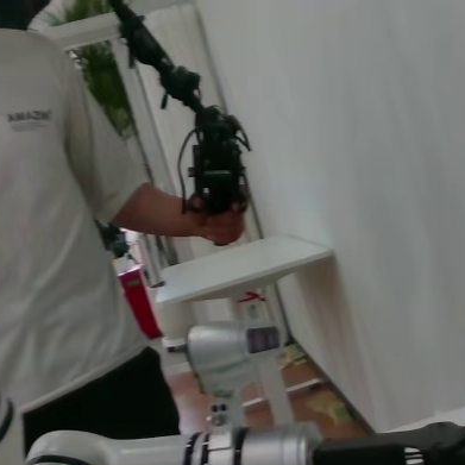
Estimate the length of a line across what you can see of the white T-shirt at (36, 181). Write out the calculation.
True size ≈ 52.8 cm
Opposite edges: (36, 36), (36, 406)
Size in the image = 406 - 36 = 370 px
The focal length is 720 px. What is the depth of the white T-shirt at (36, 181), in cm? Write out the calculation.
Depth = focal length × true size / size in the image = 720 × 52.8 / 370 = 102.7 cm
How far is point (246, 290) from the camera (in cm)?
210.4
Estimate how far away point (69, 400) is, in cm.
104.1
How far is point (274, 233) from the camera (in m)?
2.926
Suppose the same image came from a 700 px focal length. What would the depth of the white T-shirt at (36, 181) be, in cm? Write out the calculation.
Depth = focal length × true size / size in the image = 700 × 52.8 / 370 = 99.9 cm
